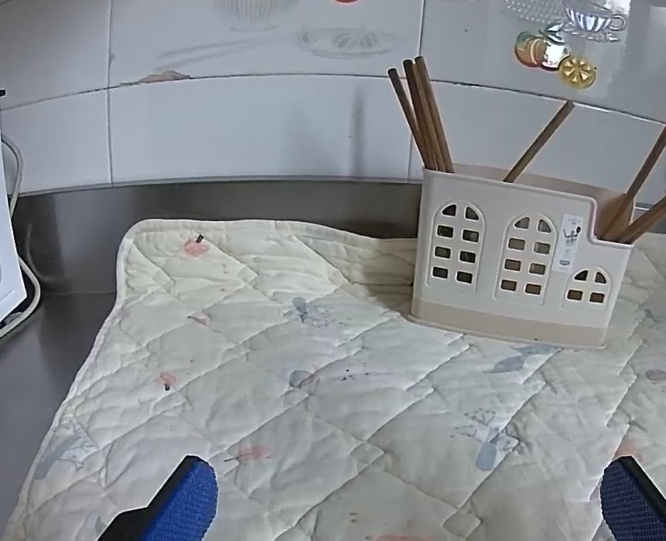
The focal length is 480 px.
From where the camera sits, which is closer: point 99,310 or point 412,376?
point 412,376

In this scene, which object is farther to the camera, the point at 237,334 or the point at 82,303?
the point at 82,303

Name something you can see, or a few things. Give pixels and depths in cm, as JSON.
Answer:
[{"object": "steel bench", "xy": [71, 266], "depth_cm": 51.8}]

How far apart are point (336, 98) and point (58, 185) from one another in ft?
1.095

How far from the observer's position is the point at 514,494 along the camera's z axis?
242 millimetres

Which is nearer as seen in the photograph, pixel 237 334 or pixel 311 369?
pixel 311 369

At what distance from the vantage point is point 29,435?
304mm

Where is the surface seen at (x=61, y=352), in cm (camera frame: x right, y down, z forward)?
(-26.8, 7.0, 40.9)

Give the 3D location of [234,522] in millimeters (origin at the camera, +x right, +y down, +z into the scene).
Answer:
(-57, 131, 227)

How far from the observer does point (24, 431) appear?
1.007ft

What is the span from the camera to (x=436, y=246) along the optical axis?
409 millimetres

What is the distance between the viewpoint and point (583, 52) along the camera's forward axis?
0.435 meters

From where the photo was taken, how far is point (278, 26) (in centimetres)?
43.8

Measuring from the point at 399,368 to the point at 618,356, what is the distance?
210 mm

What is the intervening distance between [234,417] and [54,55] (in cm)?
44.6

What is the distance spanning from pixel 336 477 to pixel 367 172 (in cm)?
32.7

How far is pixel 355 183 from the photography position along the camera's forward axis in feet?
1.587

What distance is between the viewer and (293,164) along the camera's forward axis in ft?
1.620
